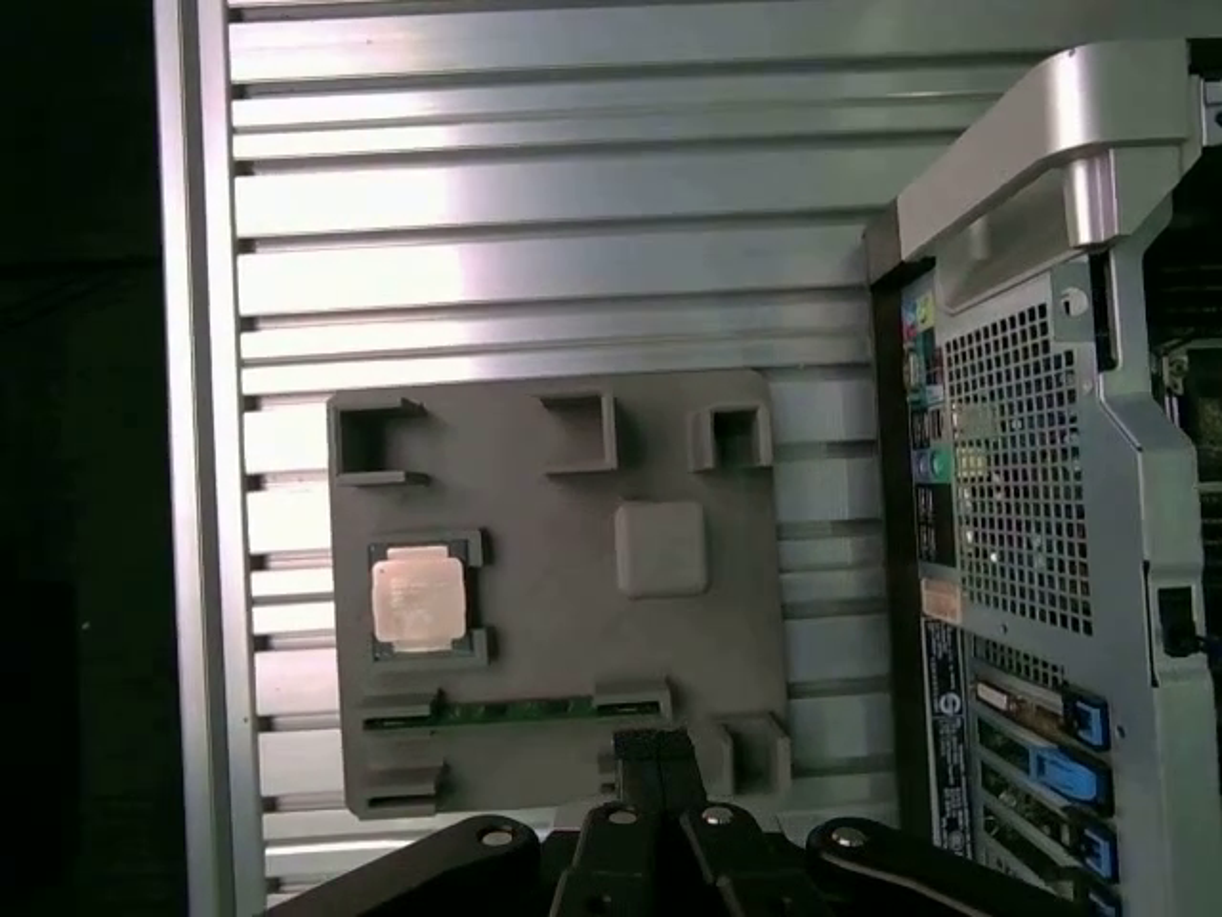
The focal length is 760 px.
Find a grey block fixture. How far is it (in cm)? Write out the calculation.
Position in the image: (554, 545)
Edge pixels: (336, 604), (777, 581)
Span in the image = √((777 − 336)² + (604 − 581)²) = 442 px
True span ≈ 21.6 cm
Distance from the camera = focal length × true span ÷ span in the image = 760 × 21.6 ÷ 442 = 37.1 cm
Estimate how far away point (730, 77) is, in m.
0.389
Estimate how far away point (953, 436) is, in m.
0.324
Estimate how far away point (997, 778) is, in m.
0.341
